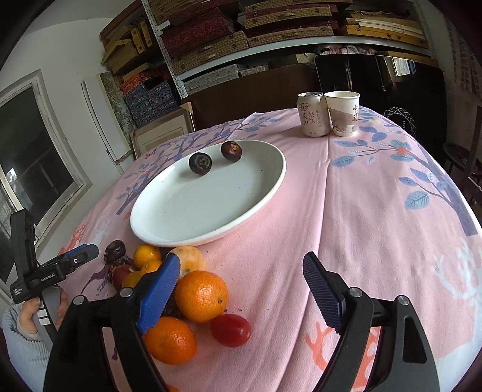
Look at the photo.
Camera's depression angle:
34°
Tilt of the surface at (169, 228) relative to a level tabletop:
9°
